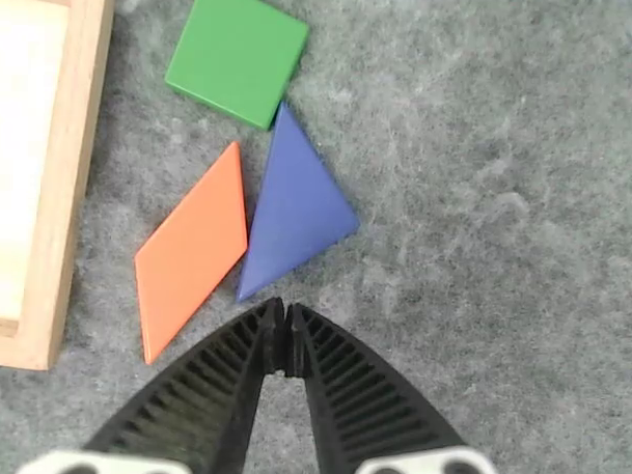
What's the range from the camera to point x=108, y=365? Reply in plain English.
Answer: Maybe 16 cm.
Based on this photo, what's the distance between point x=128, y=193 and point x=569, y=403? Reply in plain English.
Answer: Roughly 18 cm in a straight line.
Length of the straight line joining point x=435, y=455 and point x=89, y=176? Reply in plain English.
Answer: The distance is about 13 cm.
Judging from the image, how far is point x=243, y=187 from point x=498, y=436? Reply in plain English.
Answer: roughly 13 cm
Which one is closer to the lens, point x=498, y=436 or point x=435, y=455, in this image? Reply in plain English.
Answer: Going with point x=435, y=455.
